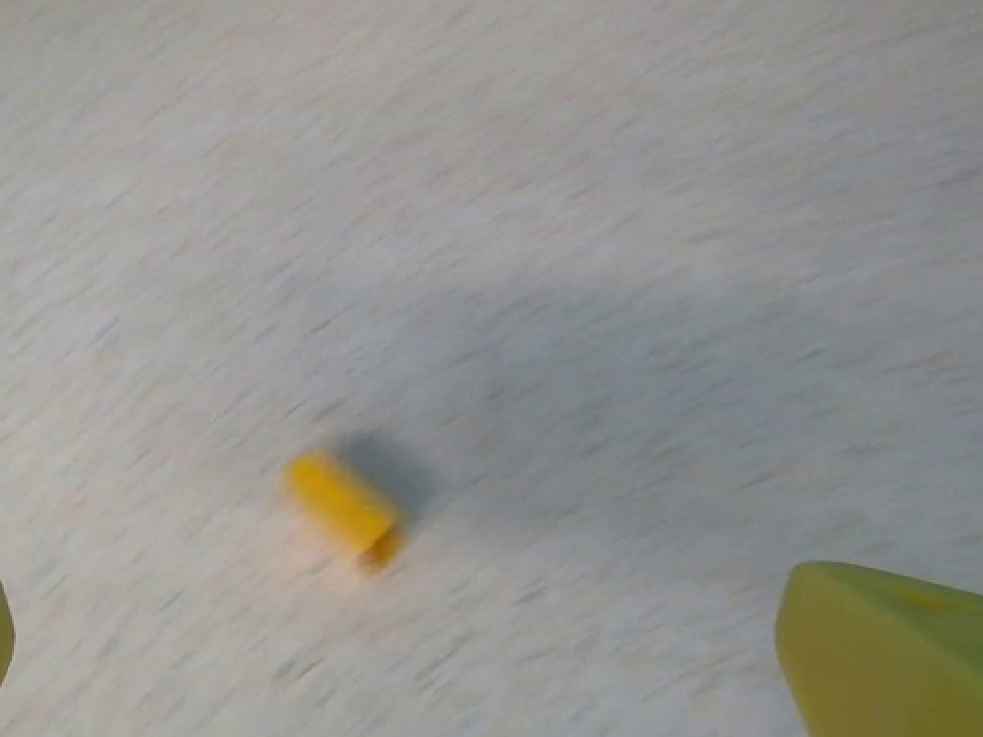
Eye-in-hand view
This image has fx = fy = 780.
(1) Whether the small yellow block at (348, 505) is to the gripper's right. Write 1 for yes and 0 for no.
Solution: 0
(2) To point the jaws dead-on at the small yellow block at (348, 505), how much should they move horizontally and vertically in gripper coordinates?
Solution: 12 millimetres to the left / 96 millimetres down
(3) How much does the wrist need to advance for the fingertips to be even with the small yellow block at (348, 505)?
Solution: around 131 millimetres
